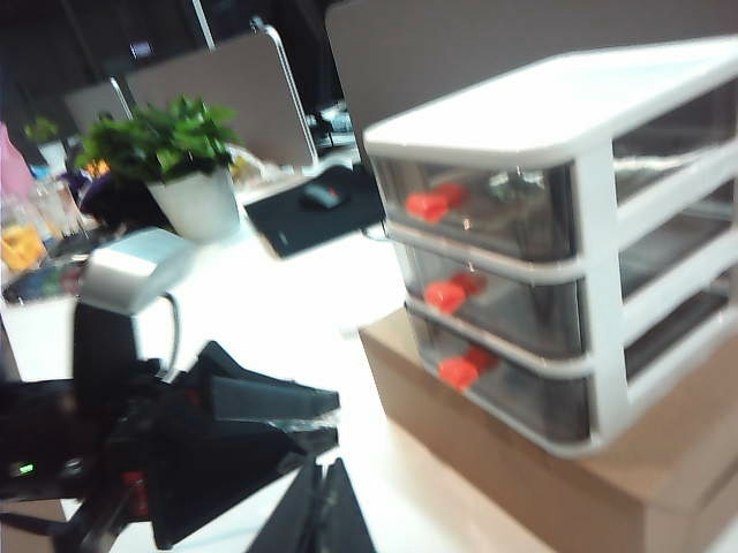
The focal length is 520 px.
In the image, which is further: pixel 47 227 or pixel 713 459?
pixel 47 227

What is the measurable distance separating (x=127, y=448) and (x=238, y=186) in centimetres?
120.3

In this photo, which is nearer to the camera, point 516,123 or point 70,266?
point 516,123

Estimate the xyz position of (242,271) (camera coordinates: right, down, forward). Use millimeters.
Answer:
(-213, -6, 839)

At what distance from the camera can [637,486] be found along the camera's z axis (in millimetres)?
233

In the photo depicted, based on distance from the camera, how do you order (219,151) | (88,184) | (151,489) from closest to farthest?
(151,489), (219,151), (88,184)

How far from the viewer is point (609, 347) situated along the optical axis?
0.776 feet

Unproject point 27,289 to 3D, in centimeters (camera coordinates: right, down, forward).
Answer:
(-64.2, 2.8, 97.1)

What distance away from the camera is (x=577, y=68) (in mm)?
301

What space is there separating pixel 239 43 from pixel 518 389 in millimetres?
1268

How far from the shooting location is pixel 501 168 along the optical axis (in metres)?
0.22

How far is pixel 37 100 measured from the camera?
3495mm

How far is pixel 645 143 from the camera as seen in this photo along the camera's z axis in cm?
24.0

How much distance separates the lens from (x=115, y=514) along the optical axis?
21.4 centimetres

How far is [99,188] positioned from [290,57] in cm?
60.5

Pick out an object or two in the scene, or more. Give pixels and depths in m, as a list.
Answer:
- potted plant (174,156): 0.895 m
- drawer (542,242): 0.217 m

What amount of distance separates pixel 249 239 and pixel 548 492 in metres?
0.79

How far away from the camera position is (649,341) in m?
0.28
